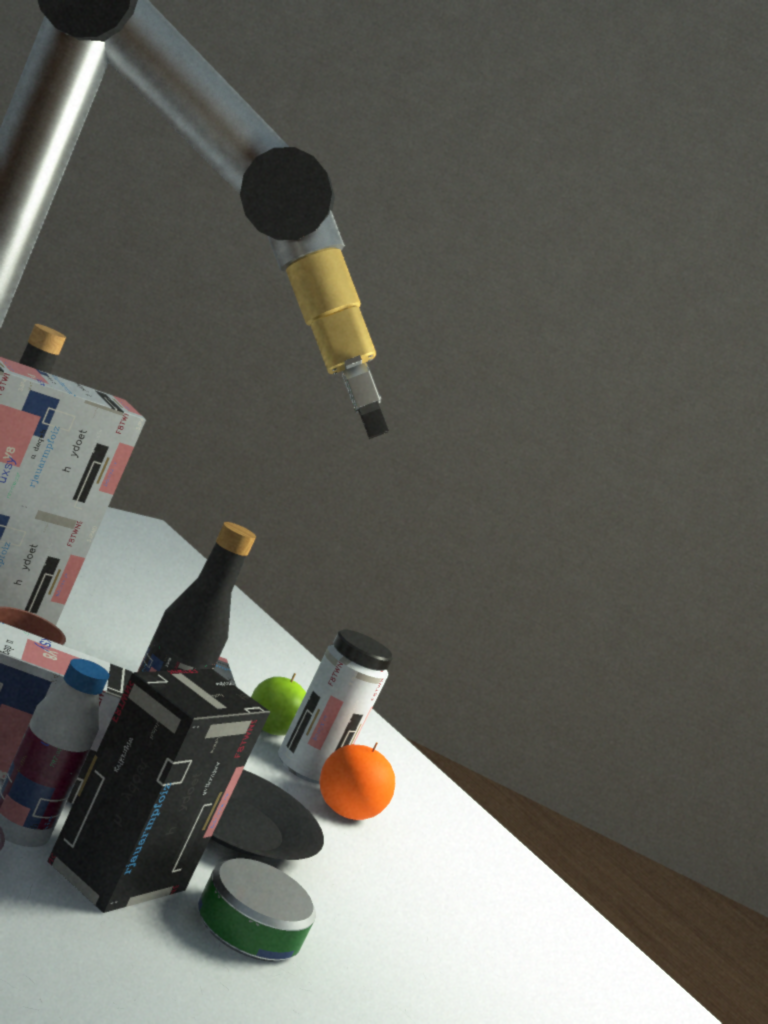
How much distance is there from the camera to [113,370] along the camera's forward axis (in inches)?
140.21

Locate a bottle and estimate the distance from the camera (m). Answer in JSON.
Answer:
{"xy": [51, 755], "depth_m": 0.940}

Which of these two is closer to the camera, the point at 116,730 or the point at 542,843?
the point at 116,730

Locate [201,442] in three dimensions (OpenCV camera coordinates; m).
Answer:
(-0.496, -0.189, 3.559)

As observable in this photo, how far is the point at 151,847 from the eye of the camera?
928 mm

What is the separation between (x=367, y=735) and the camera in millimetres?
1502

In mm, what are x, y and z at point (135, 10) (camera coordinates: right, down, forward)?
(-243, -491, 1283)

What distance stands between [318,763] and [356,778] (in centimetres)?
7.4

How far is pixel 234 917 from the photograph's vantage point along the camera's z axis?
0.944 m

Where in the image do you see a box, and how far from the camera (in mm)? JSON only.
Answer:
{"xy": [157, 786], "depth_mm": 903}

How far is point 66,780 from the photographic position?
95.2 cm

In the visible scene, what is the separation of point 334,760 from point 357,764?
2.5 cm

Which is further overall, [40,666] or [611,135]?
[611,135]

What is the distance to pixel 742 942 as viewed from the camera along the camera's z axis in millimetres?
3286

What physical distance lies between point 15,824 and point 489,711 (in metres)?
2.690

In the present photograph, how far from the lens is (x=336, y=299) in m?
1.358

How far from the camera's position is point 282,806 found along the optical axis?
46.53 inches

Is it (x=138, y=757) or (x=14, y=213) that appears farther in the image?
(x=14, y=213)

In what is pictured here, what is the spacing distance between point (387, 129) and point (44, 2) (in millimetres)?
2221
